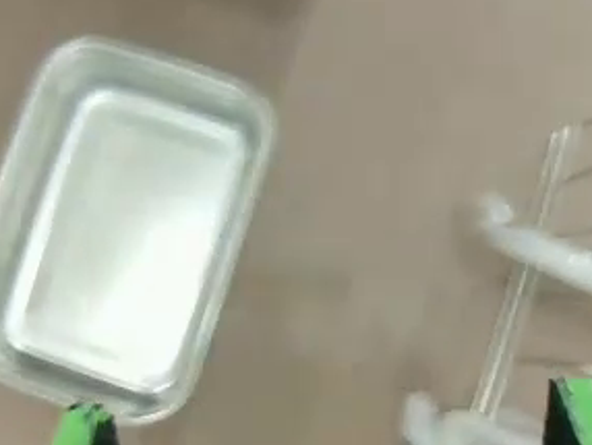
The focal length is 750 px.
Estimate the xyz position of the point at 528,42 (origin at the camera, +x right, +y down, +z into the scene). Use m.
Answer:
(0.157, -0.124, 0.485)

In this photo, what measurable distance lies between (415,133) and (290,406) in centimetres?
18.4

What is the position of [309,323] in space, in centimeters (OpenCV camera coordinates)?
(0.7, 5.9, 43.6)

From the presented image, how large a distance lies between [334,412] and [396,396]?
0.126ft

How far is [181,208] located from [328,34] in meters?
0.146

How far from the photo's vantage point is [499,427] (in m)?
0.429

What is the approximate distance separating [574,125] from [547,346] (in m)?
0.150

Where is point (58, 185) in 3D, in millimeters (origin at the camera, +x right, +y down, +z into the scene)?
(-143, -23, 437)

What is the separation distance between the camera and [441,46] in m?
0.478

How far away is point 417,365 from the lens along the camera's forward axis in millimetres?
437

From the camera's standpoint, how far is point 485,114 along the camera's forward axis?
47.1 cm

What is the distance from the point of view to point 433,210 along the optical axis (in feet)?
1.495

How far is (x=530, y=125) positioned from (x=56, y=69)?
300mm

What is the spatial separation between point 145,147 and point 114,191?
0.032 metres

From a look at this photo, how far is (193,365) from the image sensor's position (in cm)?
41.0

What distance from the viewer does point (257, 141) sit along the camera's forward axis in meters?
0.448

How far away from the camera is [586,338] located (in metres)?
0.448

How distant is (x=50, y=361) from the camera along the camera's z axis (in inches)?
16.45
